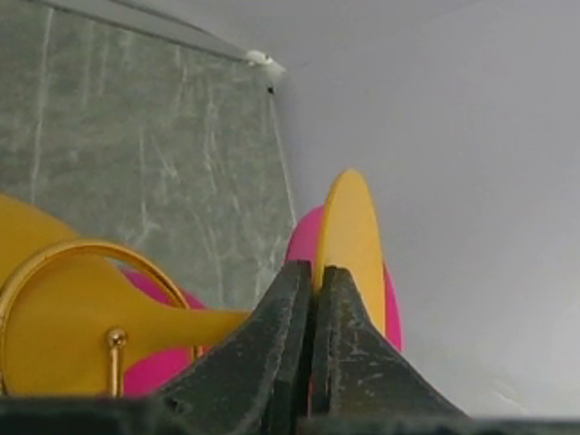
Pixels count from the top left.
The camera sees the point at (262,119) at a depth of 34.1 in.
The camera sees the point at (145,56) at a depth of 27.9 in.
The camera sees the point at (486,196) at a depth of 31.5 in.
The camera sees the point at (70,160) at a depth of 23.6 in.
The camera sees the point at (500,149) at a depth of 31.1 in.
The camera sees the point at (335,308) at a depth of 4.4 in.
